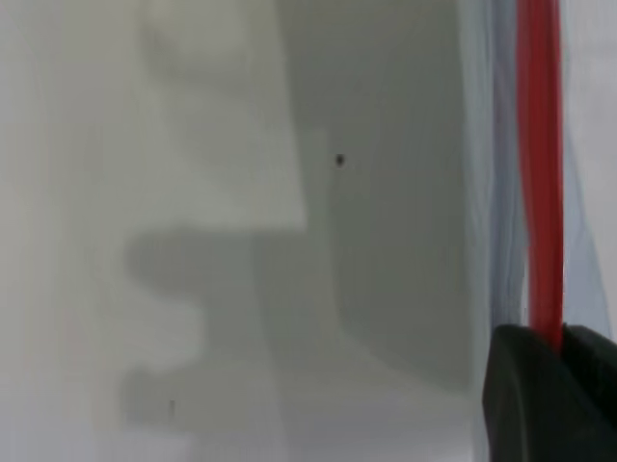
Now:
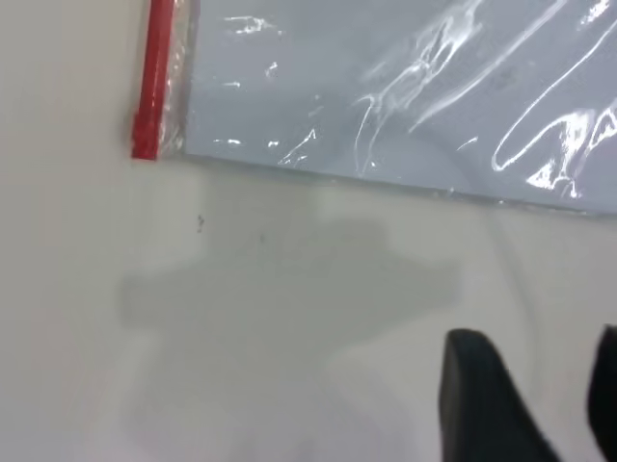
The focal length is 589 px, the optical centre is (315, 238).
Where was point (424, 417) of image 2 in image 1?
out of view
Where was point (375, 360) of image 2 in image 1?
out of view
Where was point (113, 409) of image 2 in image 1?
out of view
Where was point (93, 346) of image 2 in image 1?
out of view
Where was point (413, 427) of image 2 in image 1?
out of view
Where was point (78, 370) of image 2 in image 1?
out of view
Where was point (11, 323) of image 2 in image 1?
out of view
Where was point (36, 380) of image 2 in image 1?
out of view
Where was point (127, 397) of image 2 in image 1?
out of view
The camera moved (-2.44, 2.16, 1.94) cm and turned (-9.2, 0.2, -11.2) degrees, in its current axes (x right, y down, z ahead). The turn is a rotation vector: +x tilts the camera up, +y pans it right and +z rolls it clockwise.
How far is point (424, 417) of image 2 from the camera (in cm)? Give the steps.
Match in image 1: out of view, so can't triangulate
Estimated depth ~ 27.6 cm
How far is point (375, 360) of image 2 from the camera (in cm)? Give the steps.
Match in image 1: out of view, so can't triangulate
Estimated depth ~ 26.8 cm
